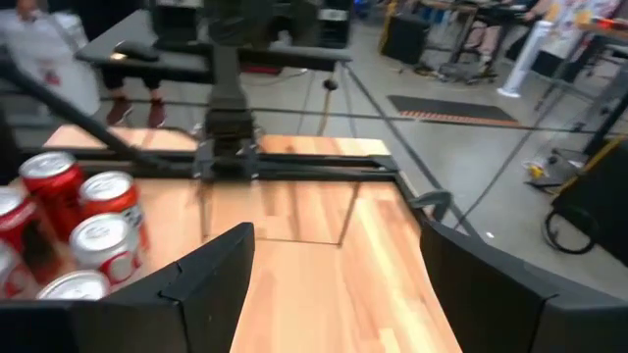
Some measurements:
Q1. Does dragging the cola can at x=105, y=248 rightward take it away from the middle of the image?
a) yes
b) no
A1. b)

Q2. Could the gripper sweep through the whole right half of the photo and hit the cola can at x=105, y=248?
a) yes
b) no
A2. b)

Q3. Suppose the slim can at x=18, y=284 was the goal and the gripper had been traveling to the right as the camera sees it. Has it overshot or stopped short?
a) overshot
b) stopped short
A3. a)

